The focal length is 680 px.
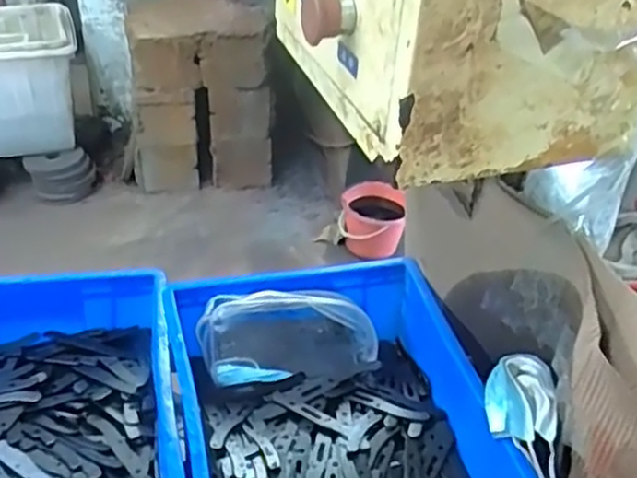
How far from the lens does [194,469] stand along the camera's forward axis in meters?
0.562

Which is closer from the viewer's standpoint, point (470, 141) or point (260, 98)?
point (470, 141)

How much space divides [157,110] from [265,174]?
440mm

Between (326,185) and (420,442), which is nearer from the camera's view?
(420,442)

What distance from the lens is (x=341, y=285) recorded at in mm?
822

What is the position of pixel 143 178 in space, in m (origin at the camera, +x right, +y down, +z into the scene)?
(-0.622, -0.216, 2.367)

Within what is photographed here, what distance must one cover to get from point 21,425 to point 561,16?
0.632m

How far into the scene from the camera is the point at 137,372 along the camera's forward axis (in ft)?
2.512

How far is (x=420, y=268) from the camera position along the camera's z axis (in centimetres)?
82.7

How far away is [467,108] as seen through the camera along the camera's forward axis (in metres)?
0.448

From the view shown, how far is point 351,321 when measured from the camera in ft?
2.694

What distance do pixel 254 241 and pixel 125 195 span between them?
500 millimetres

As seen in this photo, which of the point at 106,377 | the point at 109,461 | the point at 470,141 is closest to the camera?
the point at 470,141

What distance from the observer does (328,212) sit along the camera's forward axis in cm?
235.4

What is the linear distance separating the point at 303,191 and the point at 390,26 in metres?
1.949

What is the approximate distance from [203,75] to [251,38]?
20.0cm

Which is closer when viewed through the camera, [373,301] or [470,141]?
[470,141]

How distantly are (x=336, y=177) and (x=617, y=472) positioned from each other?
1897 mm

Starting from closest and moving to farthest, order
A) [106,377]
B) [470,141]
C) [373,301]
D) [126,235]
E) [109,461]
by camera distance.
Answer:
1. [470,141]
2. [109,461]
3. [106,377]
4. [373,301]
5. [126,235]

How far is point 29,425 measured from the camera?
2.297 feet

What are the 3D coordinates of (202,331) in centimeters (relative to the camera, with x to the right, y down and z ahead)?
(-13.5, 10.7, 77.8)

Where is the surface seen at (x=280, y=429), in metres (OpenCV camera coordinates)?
(-0.041, 0.205, 0.728)

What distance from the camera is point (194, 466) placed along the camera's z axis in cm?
56.4
